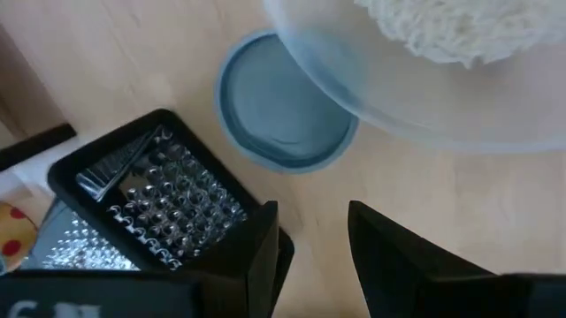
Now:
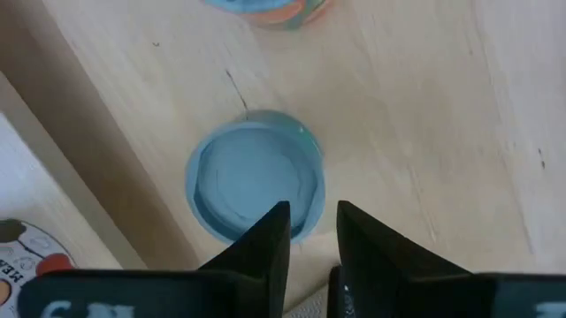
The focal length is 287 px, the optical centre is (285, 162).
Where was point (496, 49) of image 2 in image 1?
out of view
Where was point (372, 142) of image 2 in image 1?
out of view
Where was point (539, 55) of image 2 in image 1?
out of view
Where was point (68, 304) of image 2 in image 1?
on the gripper
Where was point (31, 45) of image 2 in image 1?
out of view
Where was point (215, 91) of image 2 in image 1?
out of view
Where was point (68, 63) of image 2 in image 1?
out of view
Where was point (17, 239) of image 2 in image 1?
out of view
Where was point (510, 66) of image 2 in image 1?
out of view
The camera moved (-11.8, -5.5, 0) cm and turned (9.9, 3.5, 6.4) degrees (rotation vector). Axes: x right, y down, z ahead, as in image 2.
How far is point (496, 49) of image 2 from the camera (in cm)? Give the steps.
Match in image 1: out of view, so can't triangulate
Estimated depth ≈ 12.7 cm
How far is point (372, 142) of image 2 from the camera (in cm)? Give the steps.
Match in image 1: out of view, so can't triangulate
Estimated depth ≈ 14.8 cm
